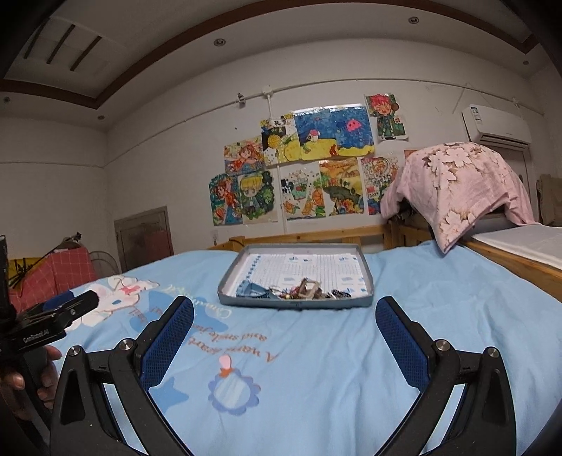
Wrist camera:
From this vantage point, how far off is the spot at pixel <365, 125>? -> 1.23 meters
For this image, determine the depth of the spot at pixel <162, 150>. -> 1.63 meters
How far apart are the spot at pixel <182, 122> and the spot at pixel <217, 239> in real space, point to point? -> 1.08 meters
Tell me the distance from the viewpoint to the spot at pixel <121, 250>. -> 1.95 meters
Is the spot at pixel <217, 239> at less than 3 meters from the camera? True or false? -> true
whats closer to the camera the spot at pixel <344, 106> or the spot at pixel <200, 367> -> the spot at pixel <200, 367>
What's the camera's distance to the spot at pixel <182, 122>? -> 1.55 meters
